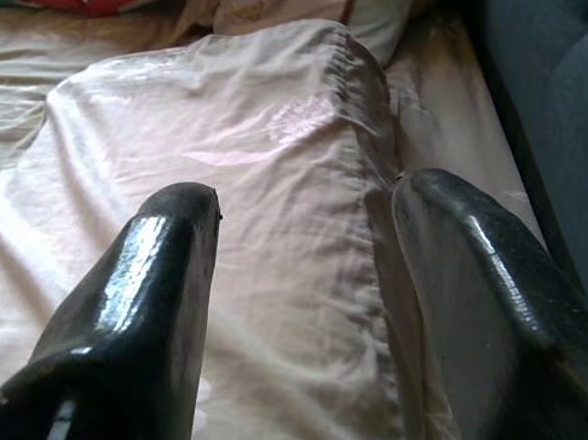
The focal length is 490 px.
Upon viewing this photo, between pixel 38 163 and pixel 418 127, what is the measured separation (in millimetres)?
410

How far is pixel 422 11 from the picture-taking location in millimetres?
731

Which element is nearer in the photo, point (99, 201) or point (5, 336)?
point (5, 336)

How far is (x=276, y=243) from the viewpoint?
31.7 centimetres

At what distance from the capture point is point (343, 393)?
0.797ft

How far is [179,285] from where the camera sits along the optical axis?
0.217 ft

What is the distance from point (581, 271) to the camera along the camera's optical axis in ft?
1.249

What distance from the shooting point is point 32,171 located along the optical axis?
45.4 centimetres

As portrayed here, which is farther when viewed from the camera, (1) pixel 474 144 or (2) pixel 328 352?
(1) pixel 474 144

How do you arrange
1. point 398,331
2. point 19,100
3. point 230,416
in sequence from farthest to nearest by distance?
point 19,100
point 398,331
point 230,416

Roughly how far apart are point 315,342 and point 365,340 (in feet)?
0.100

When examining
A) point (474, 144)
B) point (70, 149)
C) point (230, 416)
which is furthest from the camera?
point (474, 144)

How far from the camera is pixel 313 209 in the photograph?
0.339m

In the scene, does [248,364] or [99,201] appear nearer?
[248,364]

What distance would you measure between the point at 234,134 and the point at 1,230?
7.75 inches

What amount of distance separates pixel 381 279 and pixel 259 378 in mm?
110

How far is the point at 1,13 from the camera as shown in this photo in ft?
3.081

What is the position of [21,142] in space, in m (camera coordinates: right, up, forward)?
(-0.371, 0.106, 0.667)

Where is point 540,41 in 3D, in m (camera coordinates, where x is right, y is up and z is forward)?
(0.232, 0.168, 0.447)

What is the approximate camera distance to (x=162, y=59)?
553 millimetres

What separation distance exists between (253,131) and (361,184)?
11.0 centimetres

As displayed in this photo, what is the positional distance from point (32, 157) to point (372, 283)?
1.190 feet

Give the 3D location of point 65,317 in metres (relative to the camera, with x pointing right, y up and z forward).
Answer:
(-0.029, -0.012, 0.062)
